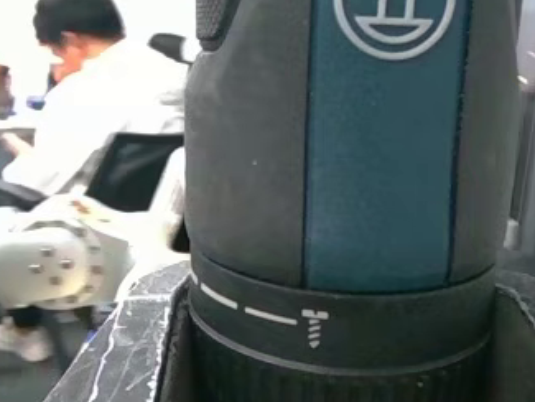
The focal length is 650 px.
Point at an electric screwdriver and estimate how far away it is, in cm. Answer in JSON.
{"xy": [353, 91], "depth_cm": 6.5}
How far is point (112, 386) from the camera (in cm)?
6.5
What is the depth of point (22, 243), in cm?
39.0
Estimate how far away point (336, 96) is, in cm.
6.5
